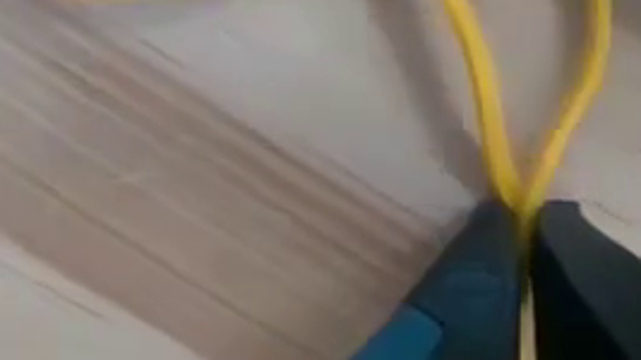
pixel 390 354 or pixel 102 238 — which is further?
pixel 102 238

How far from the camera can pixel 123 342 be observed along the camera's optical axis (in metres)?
0.118

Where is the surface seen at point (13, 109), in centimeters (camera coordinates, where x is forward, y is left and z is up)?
(10.9, 3.9, 1.0)

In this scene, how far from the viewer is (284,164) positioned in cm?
10.8

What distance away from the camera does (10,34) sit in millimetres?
106

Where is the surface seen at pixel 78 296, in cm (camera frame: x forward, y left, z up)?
(11.6, 3.2, -1.6)

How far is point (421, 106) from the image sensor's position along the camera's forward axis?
4.11 inches

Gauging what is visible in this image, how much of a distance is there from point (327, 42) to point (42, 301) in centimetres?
5.4

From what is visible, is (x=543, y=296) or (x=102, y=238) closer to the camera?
(x=543, y=296)

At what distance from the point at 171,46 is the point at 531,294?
0.056 meters

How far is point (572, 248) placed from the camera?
84mm

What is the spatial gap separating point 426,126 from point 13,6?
2.17 inches

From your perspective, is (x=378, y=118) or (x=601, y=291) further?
(x=378, y=118)

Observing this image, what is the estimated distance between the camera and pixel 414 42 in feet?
0.334

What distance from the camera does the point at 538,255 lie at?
3.51 inches

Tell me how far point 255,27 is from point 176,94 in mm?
14

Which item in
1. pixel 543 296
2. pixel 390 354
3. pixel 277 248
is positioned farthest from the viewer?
pixel 277 248

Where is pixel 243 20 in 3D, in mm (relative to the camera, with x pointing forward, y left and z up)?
(103, 10, 21)

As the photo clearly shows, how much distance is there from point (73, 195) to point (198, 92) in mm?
22

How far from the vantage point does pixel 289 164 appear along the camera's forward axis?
0.355 ft

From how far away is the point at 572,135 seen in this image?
104 mm

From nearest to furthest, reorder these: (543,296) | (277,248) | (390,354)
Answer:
1. (390,354)
2. (543,296)
3. (277,248)

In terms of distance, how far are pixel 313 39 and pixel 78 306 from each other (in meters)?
0.050
